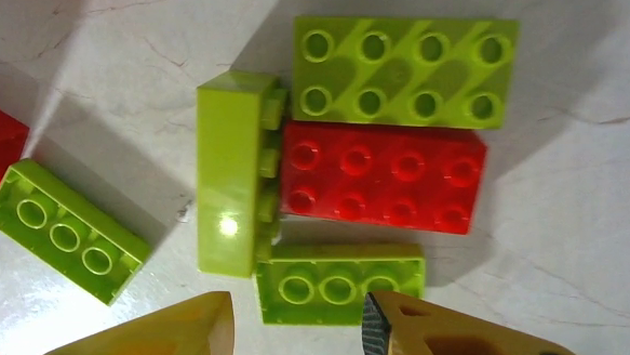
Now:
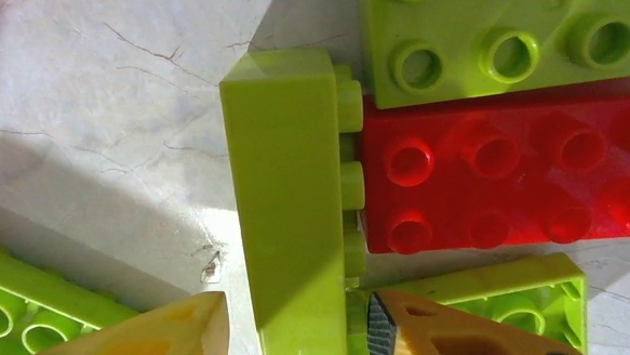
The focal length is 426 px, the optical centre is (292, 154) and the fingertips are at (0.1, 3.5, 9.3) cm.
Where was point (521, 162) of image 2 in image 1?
[371, 168]
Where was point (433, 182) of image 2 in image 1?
[319, 170]
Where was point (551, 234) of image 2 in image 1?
[387, 218]
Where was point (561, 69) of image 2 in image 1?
[399, 116]
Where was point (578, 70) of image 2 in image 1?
[408, 118]
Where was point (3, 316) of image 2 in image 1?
[41, 214]
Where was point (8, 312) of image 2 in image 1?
[45, 211]
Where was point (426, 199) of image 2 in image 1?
[313, 180]
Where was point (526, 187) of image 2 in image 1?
[374, 184]
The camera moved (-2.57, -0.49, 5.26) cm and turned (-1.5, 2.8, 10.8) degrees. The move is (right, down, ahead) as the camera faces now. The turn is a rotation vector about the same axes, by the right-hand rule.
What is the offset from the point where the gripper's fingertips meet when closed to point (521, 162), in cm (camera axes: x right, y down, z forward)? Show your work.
Match in image 1: (371, 168)
Lens distortion: small
Without the rotation = (371, 168) rotated by (1.5, -2.8, -10.8) degrees = (350, 144)
Parallax in x = 350 - 521 = -171 px
Pixels from centre = 350 - 292 = 58 px
Depth = (focal length * move right - pixels from centre * move ahead) / parallax = (426 * (-2.57) - 58 * 5.26) / (-171) = (-1094.82 - 305.08) / (-171) = -1399.9 / (-171) = 8.2 cm
Right of the camera = (x - centre x) * depth / focal length = (521 - 292) * 8.2 / 426 = 4.4 cm
Down from the camera = (y - centre y) * depth / focal length = (162 - 154) * 8.2 / 426 = 0.2 cm
Offset = (right, down, depth) - fingertips = (4.4, 0.2, 8.2) - (0.1, 3.5, 9.3) = (4.3, -3.3, -1.1) cm
If I closed now, would that point be between the fingertips? no
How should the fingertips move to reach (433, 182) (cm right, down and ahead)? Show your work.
Match in image 1: (319, 170)
Lens distortion: small
Without the rotation = (319, 170) rotated by (1.5, -2.8, -10.8) degrees = (300, 156)
Parallax in x = 300 - 433 = -133 px
Pixels from centre = 300 - 292 = 8 px
Depth = (focal length * move right - pixels from centre * move ahead) / parallax = (426 * (-2.57) - 8 * 5.26) / (-133) = (-1094.82 - 42.08) / (-133) = -1136.9 / (-133) = 8.5 cm
Right of the camera = (x - centre x) * depth / focal length = (433 - 292) * 8.5 / 426 = 2.8 cm
Down from the camera = (y - centre y) * depth / focal length = (182 - 154) * 8.5 / 426 = 0.6 cm
Offset = (right, down, depth) - fingertips = (2.8, 0.6, 8.5) - (0.1, 3.5, 9.3) = (2.7, -2.9, -0.8) cm
If I closed now, would that point be between the fingertips? no
